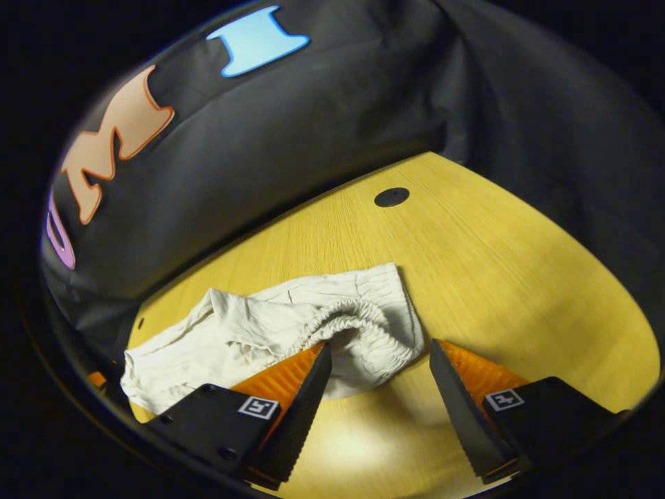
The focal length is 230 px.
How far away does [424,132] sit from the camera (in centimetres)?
34.1

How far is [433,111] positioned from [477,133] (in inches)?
4.47

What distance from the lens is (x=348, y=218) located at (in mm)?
305

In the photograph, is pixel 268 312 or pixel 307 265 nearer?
pixel 268 312

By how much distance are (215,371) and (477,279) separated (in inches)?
11.39

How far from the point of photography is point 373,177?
0.371m

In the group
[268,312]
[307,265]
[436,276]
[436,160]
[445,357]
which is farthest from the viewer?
[436,160]

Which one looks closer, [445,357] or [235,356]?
[445,357]

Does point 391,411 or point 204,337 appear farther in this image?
point 204,337

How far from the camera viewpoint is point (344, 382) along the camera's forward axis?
13.5 centimetres

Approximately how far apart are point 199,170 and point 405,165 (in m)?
0.369

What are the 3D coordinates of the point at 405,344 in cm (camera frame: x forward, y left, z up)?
(13.8, -4.9, -7.7)

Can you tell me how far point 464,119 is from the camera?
0.314m

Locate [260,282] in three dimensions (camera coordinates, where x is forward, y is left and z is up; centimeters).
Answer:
(28.9, 9.8, -4.9)

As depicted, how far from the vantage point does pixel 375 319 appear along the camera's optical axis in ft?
0.480

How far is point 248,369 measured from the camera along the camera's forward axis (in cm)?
17.7

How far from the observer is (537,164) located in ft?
0.987

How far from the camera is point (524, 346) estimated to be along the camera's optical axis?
0.095 m

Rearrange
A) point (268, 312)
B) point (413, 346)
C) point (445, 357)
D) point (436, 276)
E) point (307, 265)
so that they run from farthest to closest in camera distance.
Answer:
point (307, 265)
point (268, 312)
point (436, 276)
point (413, 346)
point (445, 357)

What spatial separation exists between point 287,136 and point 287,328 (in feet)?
1.028

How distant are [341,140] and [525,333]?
381 millimetres

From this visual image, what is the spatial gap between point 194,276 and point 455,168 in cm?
55.6

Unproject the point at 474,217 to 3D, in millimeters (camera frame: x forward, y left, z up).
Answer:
(203, -150, 41)
